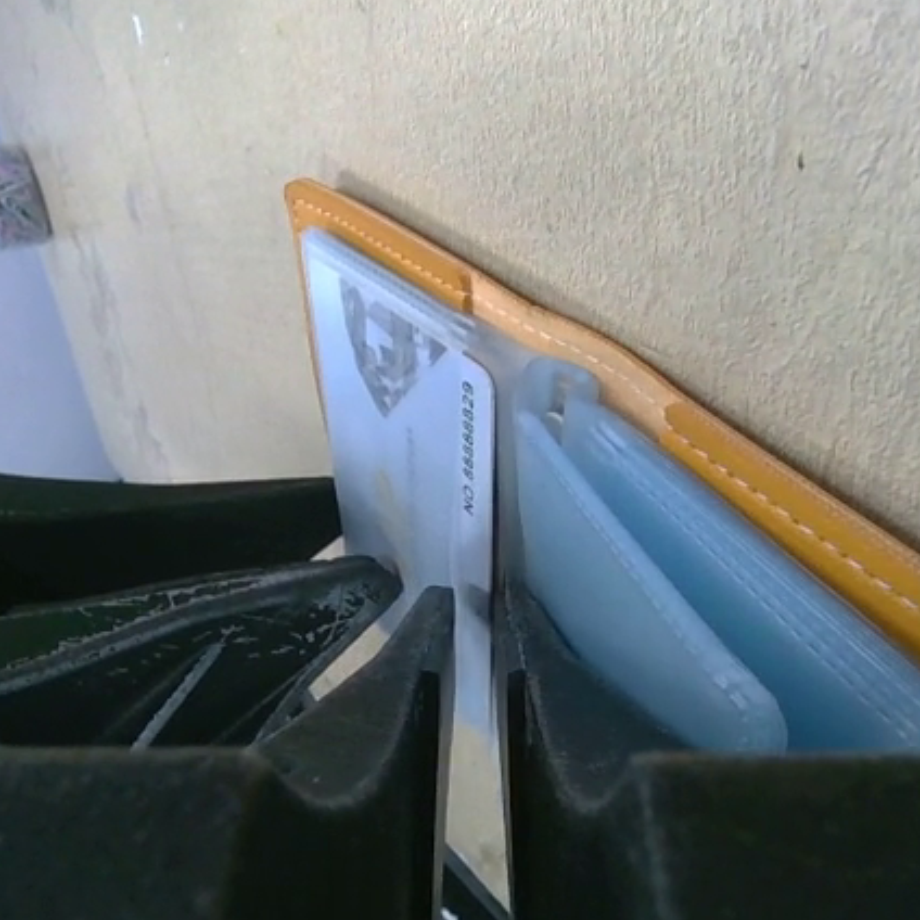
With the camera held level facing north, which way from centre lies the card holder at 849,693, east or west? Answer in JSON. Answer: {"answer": "east"}
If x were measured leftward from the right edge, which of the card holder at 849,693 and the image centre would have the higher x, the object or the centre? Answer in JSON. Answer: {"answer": "the centre"}
